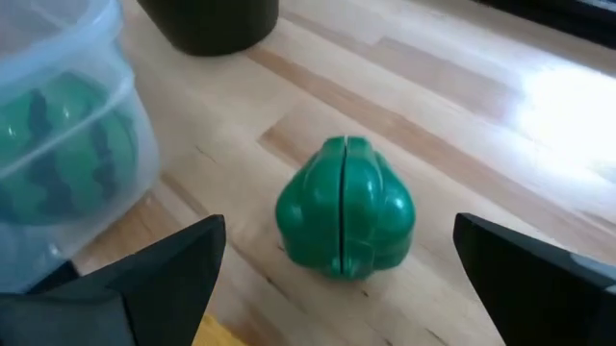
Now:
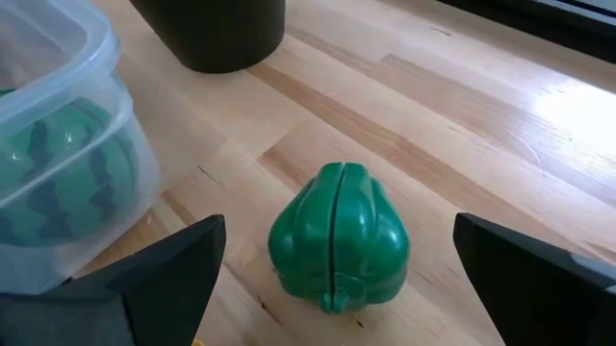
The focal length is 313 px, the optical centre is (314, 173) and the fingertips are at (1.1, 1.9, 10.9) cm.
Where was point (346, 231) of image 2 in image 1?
[355, 197]
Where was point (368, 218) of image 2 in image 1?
[375, 185]
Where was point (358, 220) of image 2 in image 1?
[366, 187]
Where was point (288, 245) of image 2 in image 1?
[296, 215]
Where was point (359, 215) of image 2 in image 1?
[367, 182]
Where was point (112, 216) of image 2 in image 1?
[113, 195]
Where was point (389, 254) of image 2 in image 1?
[396, 220]
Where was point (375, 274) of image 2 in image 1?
[384, 239]
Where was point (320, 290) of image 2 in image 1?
[330, 256]
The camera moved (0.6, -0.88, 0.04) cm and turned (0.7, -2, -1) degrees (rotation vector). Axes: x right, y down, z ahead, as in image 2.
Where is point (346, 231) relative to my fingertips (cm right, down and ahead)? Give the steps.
Match in image 1: (355, 197)
Lens distortion: small
Corrected for the turn = (355, 197) rotated by (-0.7, 2, 1) degrees = (366, 202)
Shift in y = 202 - 231 = -29 px
Pixels from centre = 202 - 173 = 29 px
Depth = (focal length · move down - pixels from centre · move ahead) / shift = (313 · (-0.88) - 29 · 0.04) / (-29) = (-275.44 - 1.16) / (-29) = -276.6 / (-29) = 9.5 cm
Right of the camera = (x - centre x) · depth / focal length = (346 - 314) · 9.5 / 313 = 1.0 cm
Down from the camera = (y - centre y) · depth / focal length = (231 - 173) · 9.5 / 313 = 1.8 cm
Offset = (right, down, depth) - fingertips = (1.0, 1.8, 9.5) - (1.1, 1.9, 10.9) = (-0.1, -0.1, -1.4) cm
Would closing now pinch that exact spot? yes
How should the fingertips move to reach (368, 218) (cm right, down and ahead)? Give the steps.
Match in image 1: (375, 185)
Lens distortion: small
Corrected for the turn = (375, 185) rotated by (-0.7, 2, 1) degrees = (386, 190)
Shift in y = 190 - 218 = -28 px
Pixels from centre = 190 - 173 = 17 px
Depth = (focal length · move down - pixels from centre · move ahead) / shift = (313 · (-0.88) - 17 · 0.04) / (-28) = (-275.44 - 0.68) / (-28) = -276.12 / (-28) = 9.9 cm
Right of the camera = (x - centre x) · depth / focal length = (368 - 314) · 9.9 / 313 = 1.7 cm
Down from the camera = (y - centre y) · depth / focal length = (218 - 173) · 9.9 / 313 = 1.4 cm
Offset = (right, down, depth) - fingertips = (1.7, 1.4, 9.9) - (1.1, 1.9, 10.9) = (0.6, -0.5, -1.0) cm
Would closing now pinch that exact spot? yes
